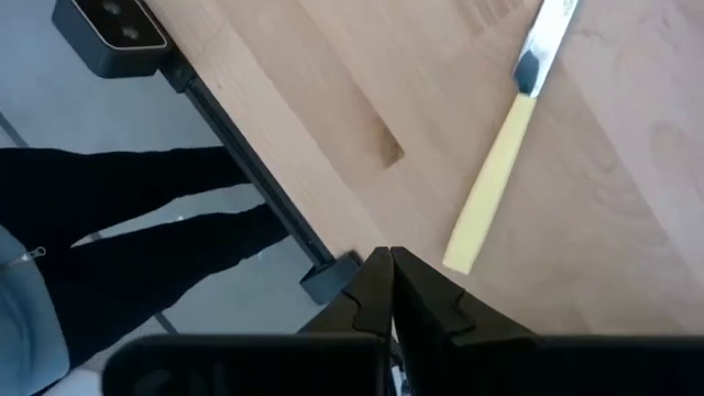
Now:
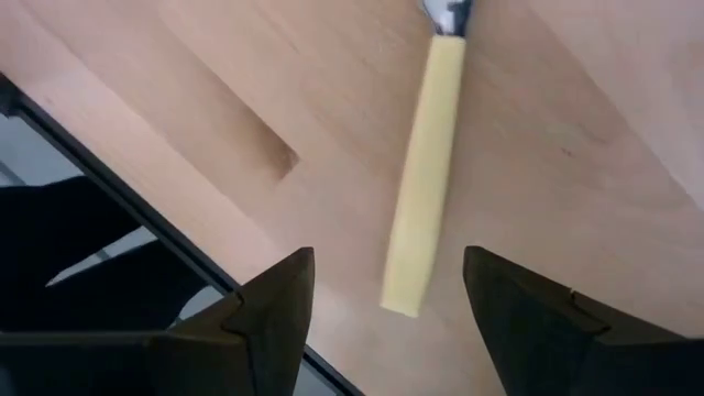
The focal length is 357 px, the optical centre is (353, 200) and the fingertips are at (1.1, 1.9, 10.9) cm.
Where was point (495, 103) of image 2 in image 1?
[547, 138]
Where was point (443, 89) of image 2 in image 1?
[518, 125]
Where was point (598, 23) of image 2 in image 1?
[614, 104]
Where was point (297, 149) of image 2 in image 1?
[405, 148]
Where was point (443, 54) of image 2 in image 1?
[521, 106]
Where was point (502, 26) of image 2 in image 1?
[558, 95]
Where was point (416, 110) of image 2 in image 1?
[494, 136]
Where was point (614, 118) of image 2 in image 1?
[615, 158]
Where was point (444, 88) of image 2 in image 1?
[519, 125]
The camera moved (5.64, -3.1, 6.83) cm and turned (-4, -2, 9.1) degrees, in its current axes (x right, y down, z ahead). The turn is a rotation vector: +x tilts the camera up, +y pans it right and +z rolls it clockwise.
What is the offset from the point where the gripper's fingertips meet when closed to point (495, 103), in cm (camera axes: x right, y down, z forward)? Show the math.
Match in image 1: (547, 138)
Lens distortion: small
With the camera's turn undone = (547, 138) rotated by (4, 2, -9.1) degrees = (552, 78)
Shift in x = 552 − 495 = 57 px
Pixels from centre = 552 − 353 = 199 px
Depth = (focal length × move right − pixels from centre × move ahead) ÷ shift = (357 × 5.64 − 199 × 6.83) ÷ 57 = (2013.48 − 1359.17) ÷ 57 = 654.31 ÷ 57 = 11.5 cm
Right of the camera = (x − centre x) × depth ÷ focal length = (495 − 353) × 11.5 ÷ 357 = 4.6 cm
Down from the camera = (y − centre y) × depth ÷ focal length = (103 − 200) × 11.5 ÷ 357 = -3.1 cm
Offset = (right, down, depth) − fingertips = (4.6, -3.1, 11.5) − (1.1, 1.9, 10.9) = (3.5, -5.0, 0.6) cm
Would closing now pinch that exact spot? no
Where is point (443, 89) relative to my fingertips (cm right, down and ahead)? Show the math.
Match in image 1: (518, 125)
Lens distortion: small
With the camera's turn undone = (518, 125) rotated by (4, 2, -9.1) degrees = (520, 70)
Shift in x = 520 − 443 = 77 px
Pixels from centre = 520 − 353 = 167 px
Depth = (focal length × move right − pixels from centre × move ahead) ÷ shift = (357 × 5.64 − 167 × 6.83) ÷ 77 = (2013.48 − 1140.61) ÷ 77 = 872.87 ÷ 77 = 11.3 cm
Right of the camera = (x − centre x) × depth ÷ focal length = (443 − 353) × 11.3 ÷ 357 = 2.8 cm
Down from the camera = (y − centre y) × depth ÷ focal length = (89 − 200) × 11.3 ÷ 357 = -3.5 cm
Offset = (right, down, depth) − fingertips = (2.8, -3.5, 11.3) − (1.1, 1.9, 10.9) = (1.7, -5.4, 0.4) cm
Would closing now pinch that exact spot? no
